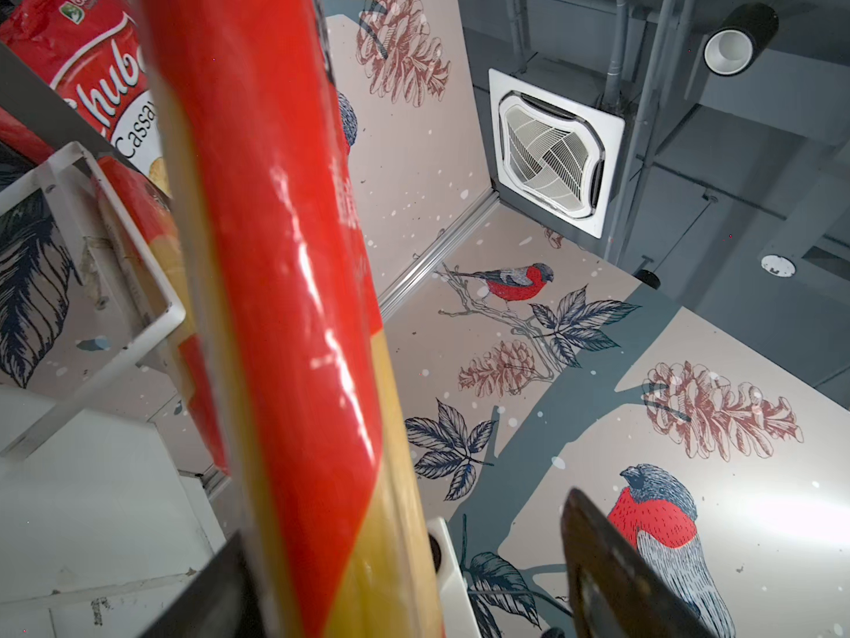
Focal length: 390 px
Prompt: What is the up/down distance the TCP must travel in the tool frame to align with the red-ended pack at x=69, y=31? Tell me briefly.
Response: Approximately 11.6 centimetres up.

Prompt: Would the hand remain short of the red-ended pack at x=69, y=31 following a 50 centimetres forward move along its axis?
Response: no

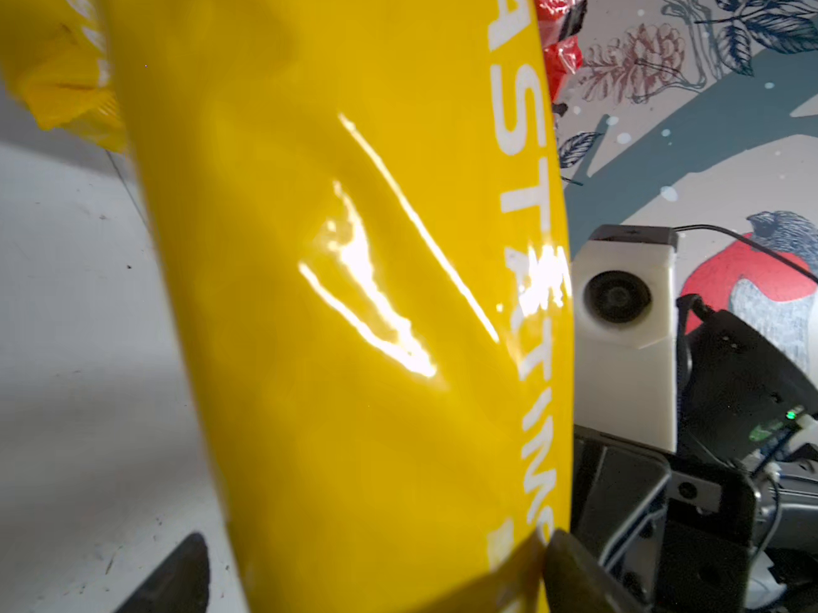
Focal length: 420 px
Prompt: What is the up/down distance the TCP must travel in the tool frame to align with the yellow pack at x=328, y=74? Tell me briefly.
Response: Approximately 8.8 centimetres up.

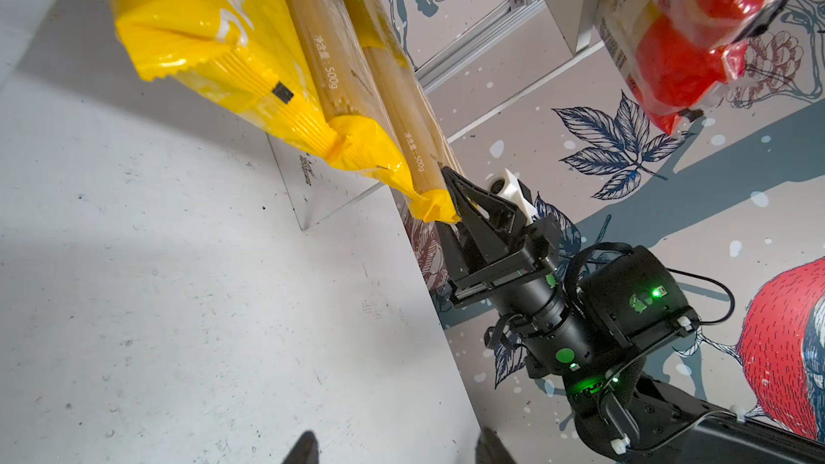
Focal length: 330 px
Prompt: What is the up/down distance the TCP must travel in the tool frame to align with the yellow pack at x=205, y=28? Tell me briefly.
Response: Approximately 9.9 centimetres up.

